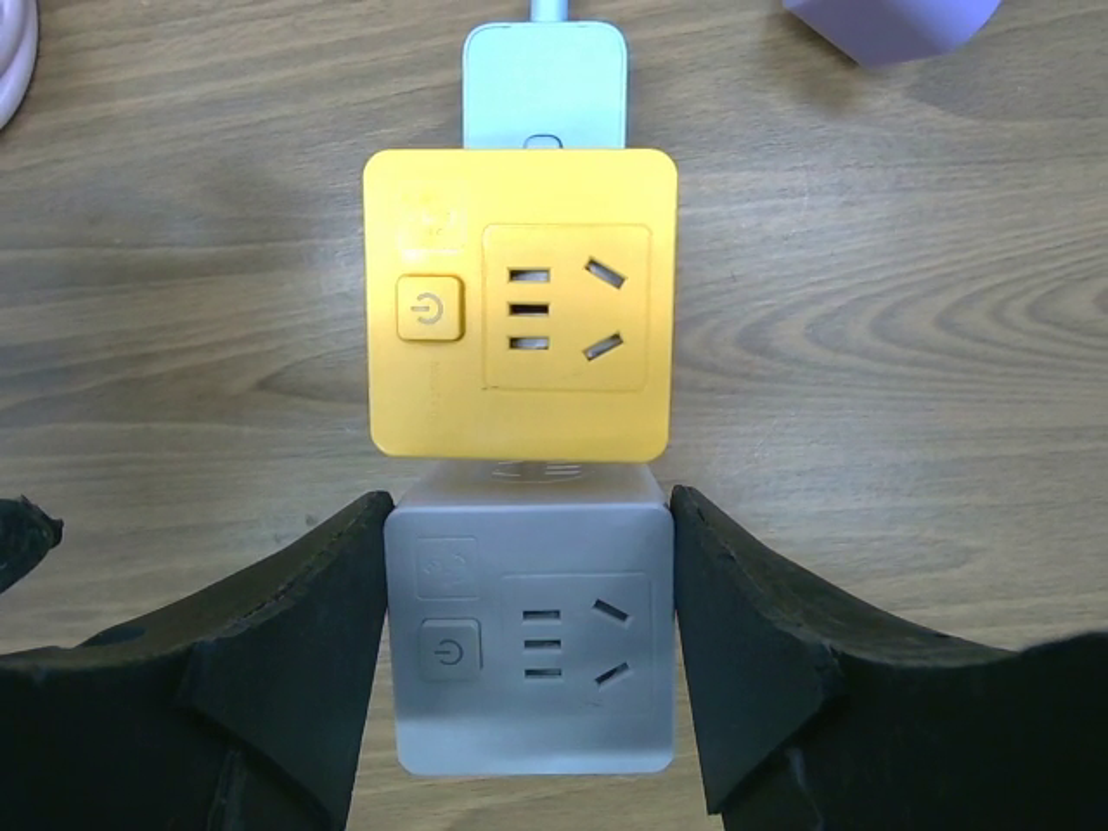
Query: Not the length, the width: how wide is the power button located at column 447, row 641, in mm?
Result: About 12 mm, judging by the image.
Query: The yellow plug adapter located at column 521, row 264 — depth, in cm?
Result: 12.6 cm or so.
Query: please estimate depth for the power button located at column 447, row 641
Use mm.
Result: Maybe 136 mm.
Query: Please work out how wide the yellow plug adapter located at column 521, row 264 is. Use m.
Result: Something like 0.057 m.
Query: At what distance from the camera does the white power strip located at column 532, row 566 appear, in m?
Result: Its depth is about 0.134 m.
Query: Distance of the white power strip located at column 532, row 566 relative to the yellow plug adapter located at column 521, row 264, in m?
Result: Roughly 0.058 m in a straight line.
